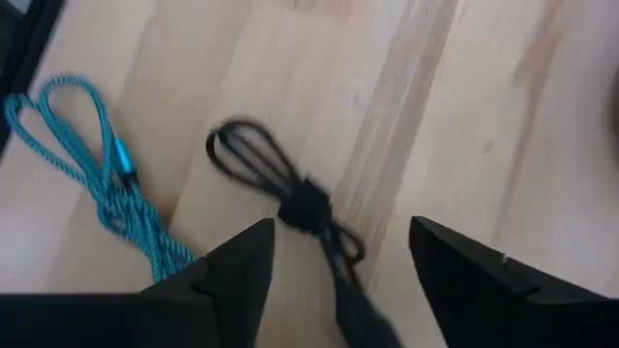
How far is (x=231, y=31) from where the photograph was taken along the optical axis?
15.0cm

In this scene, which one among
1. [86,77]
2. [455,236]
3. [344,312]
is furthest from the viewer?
[86,77]

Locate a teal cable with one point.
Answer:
(87, 165)

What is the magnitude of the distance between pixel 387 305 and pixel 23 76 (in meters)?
0.206

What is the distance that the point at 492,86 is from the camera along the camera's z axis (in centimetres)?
14.0

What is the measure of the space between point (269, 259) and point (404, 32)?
11.9 centimetres

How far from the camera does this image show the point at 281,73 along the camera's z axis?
14.7cm

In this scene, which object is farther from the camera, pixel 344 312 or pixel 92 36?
pixel 92 36

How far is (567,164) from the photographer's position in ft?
0.441

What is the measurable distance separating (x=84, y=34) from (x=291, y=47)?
0.346 feet

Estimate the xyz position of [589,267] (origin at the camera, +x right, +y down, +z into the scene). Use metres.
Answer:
(0.117, 0.038, 0.130)

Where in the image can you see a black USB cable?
(289, 197)

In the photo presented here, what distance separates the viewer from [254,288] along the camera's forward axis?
3.20 inches

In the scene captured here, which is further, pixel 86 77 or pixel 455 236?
pixel 86 77

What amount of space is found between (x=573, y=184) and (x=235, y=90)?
15.6 centimetres

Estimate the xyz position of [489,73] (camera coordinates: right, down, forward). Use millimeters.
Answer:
(81, -46, 141)

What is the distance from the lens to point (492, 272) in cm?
6.6

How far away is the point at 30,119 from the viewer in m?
0.152

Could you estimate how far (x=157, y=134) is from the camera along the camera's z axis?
148 mm
